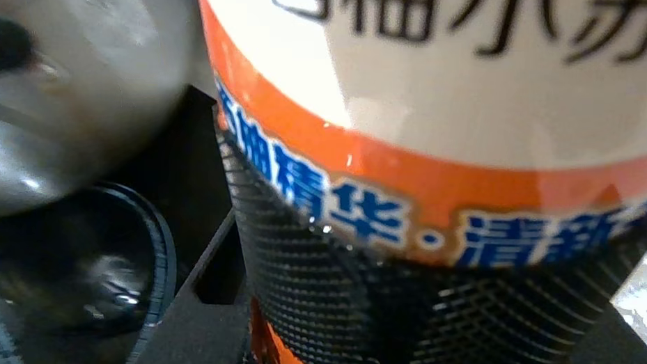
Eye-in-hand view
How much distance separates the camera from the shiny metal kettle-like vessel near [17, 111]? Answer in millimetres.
209mm
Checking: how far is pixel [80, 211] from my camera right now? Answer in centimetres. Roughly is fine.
26cm
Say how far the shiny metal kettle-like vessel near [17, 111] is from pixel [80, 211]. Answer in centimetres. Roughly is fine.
7cm
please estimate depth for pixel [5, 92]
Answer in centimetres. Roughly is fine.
20cm
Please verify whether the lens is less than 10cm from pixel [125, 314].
no
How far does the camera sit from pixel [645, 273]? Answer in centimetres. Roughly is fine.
19cm
